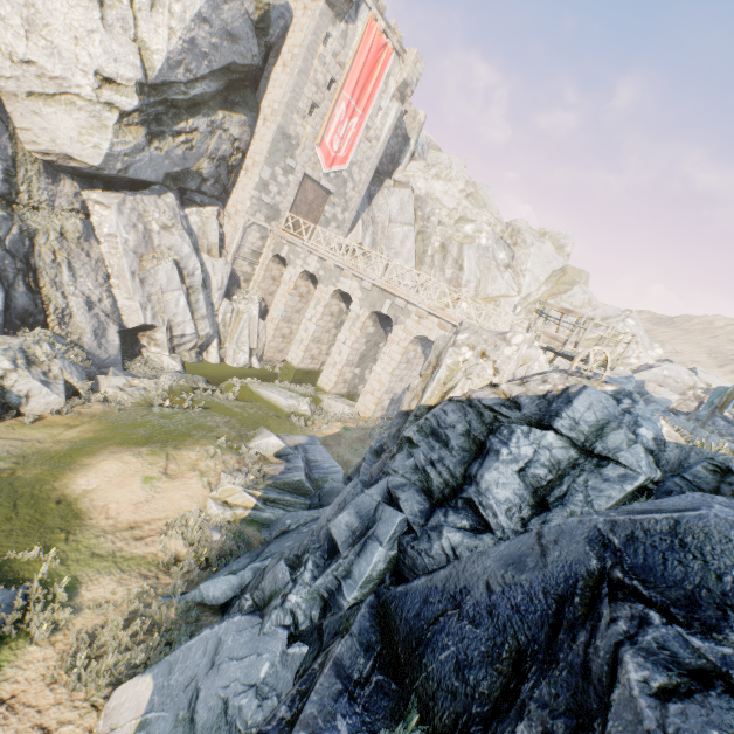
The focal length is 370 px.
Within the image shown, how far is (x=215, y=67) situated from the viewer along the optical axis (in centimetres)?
1813

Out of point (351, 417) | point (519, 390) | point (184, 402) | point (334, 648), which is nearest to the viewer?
point (334, 648)

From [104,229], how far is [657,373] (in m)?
39.2

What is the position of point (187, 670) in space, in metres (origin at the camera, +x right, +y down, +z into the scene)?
(-2.73, 4.62, 5.70)

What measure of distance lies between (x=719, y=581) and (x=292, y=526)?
944cm

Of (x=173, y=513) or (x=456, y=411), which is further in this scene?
(x=173, y=513)

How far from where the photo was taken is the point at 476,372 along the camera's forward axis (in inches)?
299

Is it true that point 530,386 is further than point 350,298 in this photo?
No

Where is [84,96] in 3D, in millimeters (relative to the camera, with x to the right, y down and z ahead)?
(-11213, -10761, 14765)

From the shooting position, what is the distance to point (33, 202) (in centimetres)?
1471

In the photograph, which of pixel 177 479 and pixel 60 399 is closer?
pixel 177 479

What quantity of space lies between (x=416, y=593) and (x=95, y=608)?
658 cm

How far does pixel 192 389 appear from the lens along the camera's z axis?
16.1m

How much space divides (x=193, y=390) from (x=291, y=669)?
1311 cm

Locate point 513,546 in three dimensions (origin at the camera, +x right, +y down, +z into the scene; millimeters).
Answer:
(1613, 1970, 4126)

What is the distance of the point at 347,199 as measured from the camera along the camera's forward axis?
91.9 feet

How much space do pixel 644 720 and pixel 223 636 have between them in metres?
5.98

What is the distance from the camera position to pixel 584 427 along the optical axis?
548 cm

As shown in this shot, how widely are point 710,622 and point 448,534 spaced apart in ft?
9.06

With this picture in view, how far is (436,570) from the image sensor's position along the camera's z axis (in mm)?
4643

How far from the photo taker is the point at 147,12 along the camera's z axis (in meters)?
15.1

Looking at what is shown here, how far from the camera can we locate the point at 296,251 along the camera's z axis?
927 inches

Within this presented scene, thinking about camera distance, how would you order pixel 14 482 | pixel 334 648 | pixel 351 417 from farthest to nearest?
pixel 351 417
pixel 14 482
pixel 334 648
